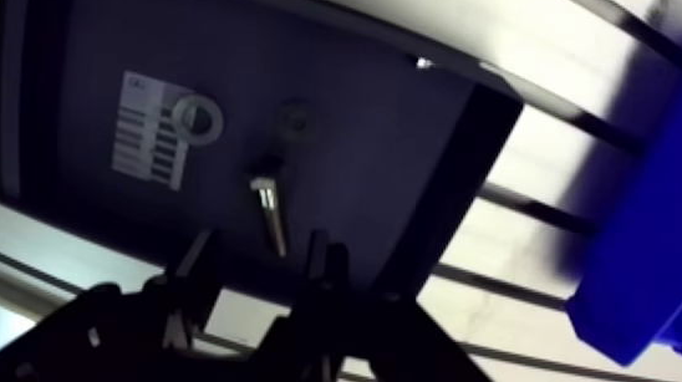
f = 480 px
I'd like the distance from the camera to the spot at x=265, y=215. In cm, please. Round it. 20 cm.
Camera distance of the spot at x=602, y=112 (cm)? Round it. 19 cm.
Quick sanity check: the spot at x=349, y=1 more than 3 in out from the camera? Yes.
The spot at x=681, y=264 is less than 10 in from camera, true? Yes.
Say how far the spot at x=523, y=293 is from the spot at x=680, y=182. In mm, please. 112 mm.
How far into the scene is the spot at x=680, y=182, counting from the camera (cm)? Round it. 17 cm.
